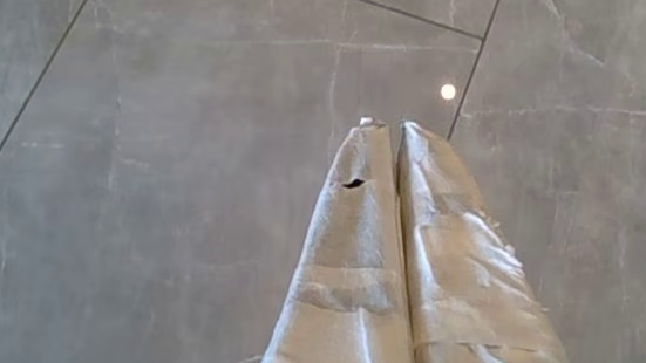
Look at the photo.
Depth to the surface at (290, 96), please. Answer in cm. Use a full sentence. Relative to the camera, the surface at (290, 96) sits at a depth of 78.8 centimeters.
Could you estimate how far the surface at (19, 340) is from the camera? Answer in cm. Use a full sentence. Relative to the camera, the surface at (19, 340) sits at a depth of 70.0 centimeters.
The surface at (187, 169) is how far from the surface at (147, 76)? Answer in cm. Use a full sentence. Taking depth into account, the surface at (147, 76) and the surface at (187, 169) are 11.6 centimeters apart.
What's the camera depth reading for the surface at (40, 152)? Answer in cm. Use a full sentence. Along the camera's viewing axis, the surface at (40, 152) is 76.8 centimeters out.
